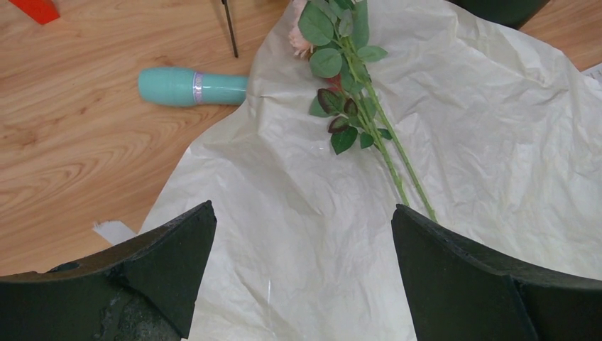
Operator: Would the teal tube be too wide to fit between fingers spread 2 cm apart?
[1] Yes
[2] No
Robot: [1]
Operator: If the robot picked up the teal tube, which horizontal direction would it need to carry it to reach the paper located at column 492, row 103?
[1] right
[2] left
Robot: [1]
